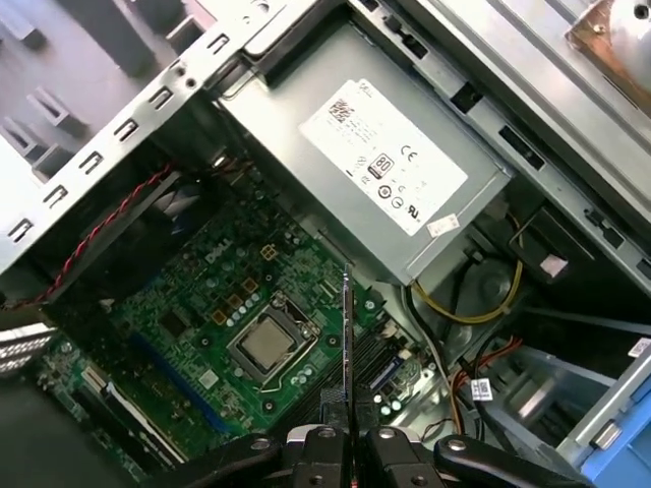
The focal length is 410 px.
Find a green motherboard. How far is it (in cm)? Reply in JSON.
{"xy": [229, 334], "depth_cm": 33.4}
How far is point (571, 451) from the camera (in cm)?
19.1
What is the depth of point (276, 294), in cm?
33.3
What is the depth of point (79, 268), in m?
0.194
